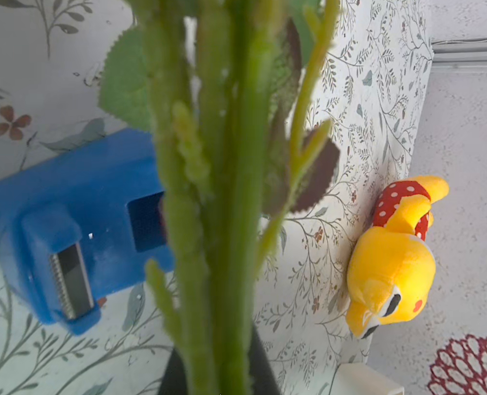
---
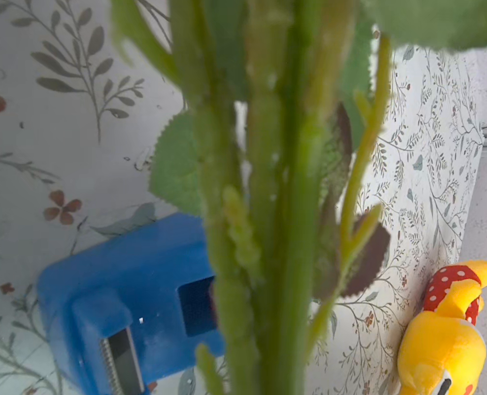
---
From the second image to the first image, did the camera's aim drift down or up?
down
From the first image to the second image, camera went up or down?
up
